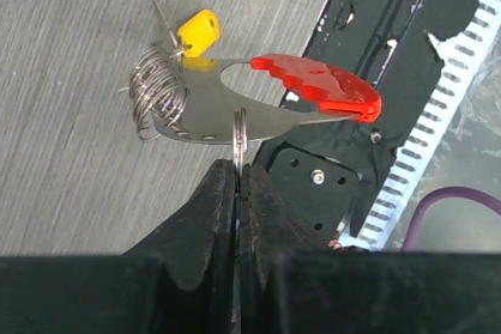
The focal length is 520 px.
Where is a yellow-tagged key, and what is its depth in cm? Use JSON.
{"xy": [198, 32], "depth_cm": 33.9}
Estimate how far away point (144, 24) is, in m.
0.353
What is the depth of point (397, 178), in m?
0.403
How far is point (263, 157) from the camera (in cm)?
38.7
